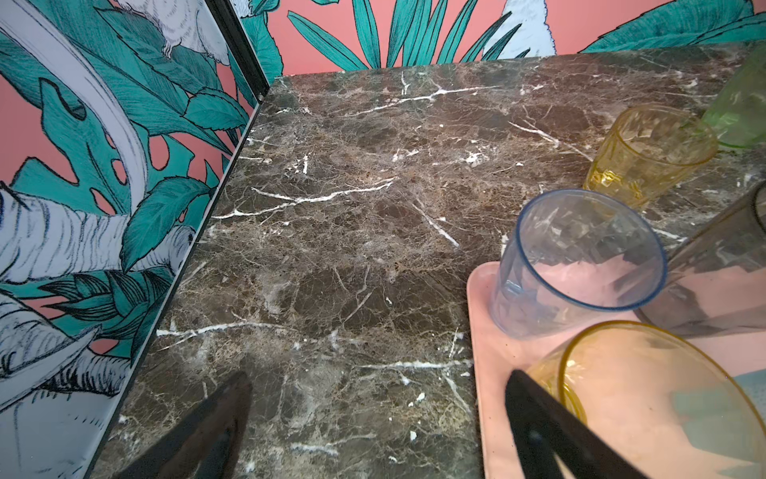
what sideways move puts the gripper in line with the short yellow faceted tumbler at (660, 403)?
Approximately 17.1 cm right.

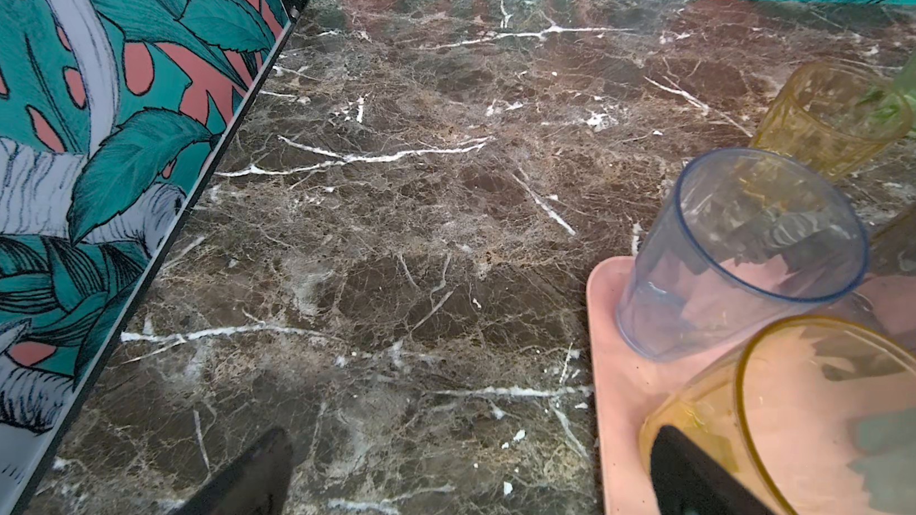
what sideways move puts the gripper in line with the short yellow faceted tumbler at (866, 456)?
Approximately 17.6 cm right.

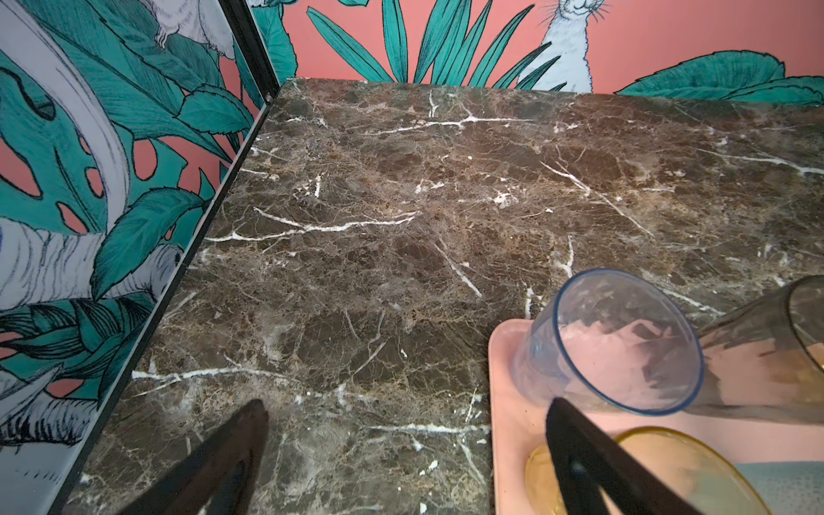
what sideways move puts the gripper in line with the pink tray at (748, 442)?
Approximately 31.3 cm right.

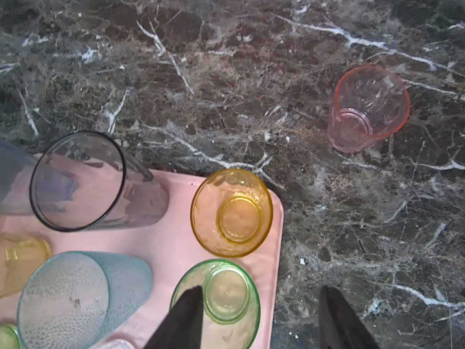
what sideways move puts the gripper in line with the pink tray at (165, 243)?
Approximately 11.9 cm left.

